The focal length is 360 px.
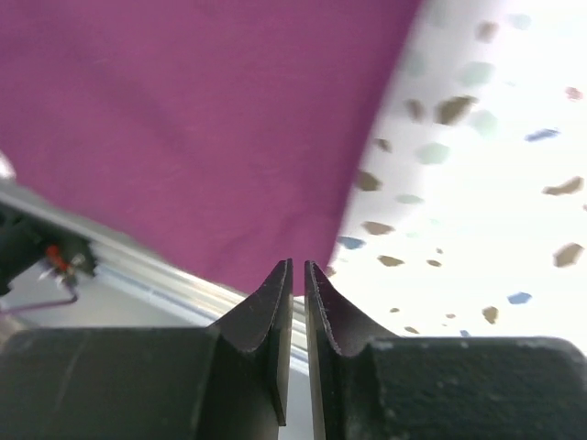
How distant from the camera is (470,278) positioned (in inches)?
9.95

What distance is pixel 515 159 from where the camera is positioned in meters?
0.20

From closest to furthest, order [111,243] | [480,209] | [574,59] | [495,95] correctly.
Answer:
[574,59] < [495,95] < [480,209] < [111,243]

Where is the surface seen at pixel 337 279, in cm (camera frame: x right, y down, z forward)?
(3.1, 4.5, 30.7)

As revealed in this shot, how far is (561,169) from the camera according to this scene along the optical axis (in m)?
0.19

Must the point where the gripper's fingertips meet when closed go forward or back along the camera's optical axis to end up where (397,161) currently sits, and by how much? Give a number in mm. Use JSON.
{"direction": "forward", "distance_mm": 75}

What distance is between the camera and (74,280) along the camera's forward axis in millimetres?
531

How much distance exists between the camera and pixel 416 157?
217mm

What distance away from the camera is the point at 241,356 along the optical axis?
46mm

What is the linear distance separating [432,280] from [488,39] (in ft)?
0.53

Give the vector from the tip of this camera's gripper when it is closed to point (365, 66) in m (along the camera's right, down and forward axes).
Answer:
(0.036, -0.103, 0.042)

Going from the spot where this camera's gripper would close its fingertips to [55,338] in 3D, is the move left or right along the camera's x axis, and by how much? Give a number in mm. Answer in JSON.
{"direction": "left", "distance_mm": 22}

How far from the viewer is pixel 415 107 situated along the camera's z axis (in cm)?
20.1

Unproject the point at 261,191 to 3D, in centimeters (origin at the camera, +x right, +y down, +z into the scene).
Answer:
(-2.9, -2.6, 27.0)

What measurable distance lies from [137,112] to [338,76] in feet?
0.50

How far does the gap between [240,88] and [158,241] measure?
0.633ft

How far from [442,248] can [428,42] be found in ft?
0.43

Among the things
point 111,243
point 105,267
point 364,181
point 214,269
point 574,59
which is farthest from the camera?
point 105,267

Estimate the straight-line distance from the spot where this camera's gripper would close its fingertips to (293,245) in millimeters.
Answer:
140

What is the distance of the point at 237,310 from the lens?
93 millimetres

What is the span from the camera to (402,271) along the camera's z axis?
0.900 feet

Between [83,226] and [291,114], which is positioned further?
[83,226]

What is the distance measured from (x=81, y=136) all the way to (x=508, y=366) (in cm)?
33.6

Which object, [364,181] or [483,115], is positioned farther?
[364,181]

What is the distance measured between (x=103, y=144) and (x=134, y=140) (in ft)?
0.11

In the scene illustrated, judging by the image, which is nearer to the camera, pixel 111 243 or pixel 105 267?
pixel 111 243

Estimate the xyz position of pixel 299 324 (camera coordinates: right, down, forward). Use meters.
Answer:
(-0.001, 0.102, 0.370)
